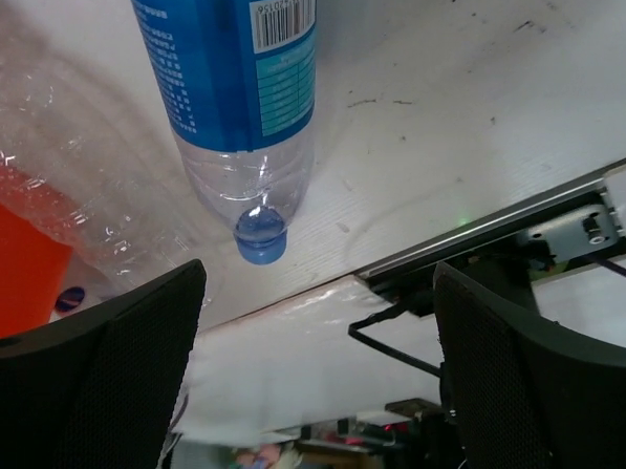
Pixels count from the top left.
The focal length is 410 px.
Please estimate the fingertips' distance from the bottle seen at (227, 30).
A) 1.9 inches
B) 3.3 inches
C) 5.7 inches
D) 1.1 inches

B

